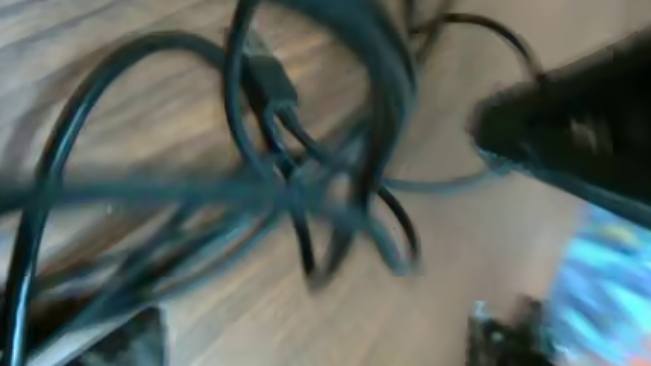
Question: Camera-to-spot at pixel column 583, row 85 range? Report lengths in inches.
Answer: Roughly 5.8 inches from the viewpoint.

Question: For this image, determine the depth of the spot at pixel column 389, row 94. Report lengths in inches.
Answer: I'd say 9.5 inches.

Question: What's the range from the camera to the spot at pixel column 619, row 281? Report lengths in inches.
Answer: Looks like 36.6 inches.

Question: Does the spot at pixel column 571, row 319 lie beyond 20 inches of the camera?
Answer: yes

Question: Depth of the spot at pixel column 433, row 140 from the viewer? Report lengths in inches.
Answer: That's 11.3 inches.

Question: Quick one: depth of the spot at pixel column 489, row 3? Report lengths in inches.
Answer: The spot at pixel column 489, row 3 sits about 12.4 inches away.

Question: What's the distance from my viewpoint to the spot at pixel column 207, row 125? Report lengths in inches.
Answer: Somewhere near 6.2 inches.

